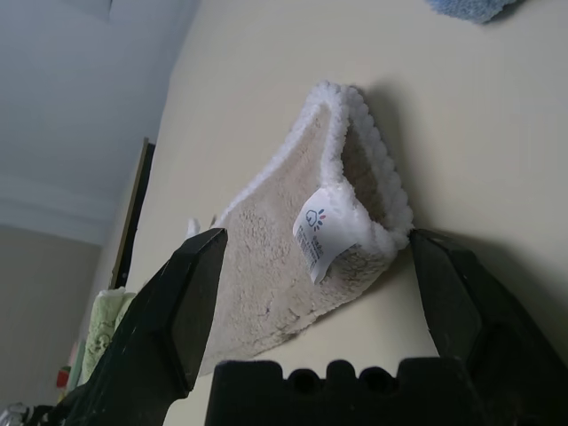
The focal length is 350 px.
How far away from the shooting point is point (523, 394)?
69 mm

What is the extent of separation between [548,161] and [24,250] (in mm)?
2742

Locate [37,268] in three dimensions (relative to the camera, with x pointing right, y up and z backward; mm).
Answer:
(-1551, -340, -2208)

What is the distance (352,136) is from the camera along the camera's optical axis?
0.157m

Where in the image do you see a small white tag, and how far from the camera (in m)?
(318, 233), 0.135 m

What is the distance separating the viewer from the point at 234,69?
1.506 feet

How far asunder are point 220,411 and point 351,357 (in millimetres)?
90

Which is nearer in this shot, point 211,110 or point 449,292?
point 449,292

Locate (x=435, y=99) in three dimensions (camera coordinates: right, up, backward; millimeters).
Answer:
(60, 45, -136)

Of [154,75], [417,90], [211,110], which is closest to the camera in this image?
[417,90]

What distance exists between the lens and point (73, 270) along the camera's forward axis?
2296 millimetres

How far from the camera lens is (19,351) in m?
2.015

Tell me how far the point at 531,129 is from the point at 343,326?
0.097 m

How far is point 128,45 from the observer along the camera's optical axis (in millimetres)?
1477

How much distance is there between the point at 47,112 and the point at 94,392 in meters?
2.067

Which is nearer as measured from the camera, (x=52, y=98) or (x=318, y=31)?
(x=318, y=31)

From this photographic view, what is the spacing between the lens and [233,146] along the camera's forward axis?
362mm

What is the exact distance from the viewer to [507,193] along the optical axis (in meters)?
0.102
